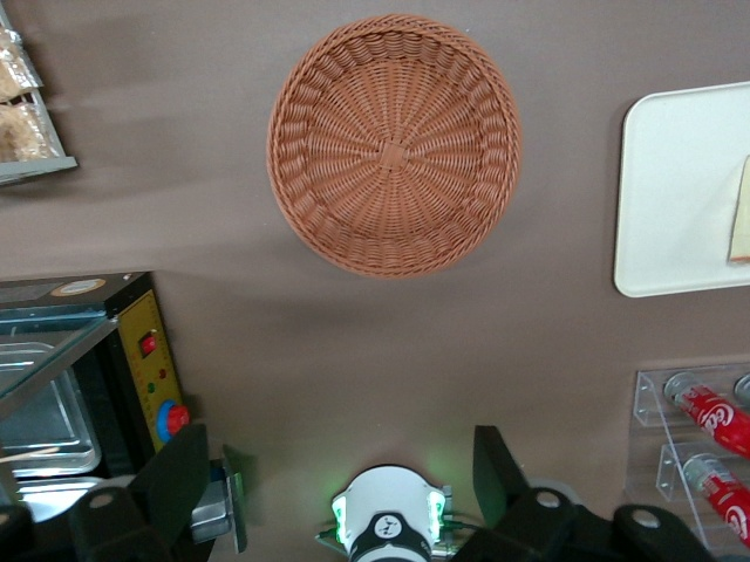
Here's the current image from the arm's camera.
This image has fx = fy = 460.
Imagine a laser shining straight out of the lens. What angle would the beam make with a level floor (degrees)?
70 degrees
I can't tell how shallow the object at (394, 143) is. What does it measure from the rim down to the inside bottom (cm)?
4cm
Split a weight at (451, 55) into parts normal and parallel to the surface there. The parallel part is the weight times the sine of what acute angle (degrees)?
61 degrees
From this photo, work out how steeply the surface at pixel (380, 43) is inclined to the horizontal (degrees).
62 degrees
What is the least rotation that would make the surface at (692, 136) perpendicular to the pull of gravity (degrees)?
0 degrees
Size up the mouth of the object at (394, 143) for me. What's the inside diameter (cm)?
27cm
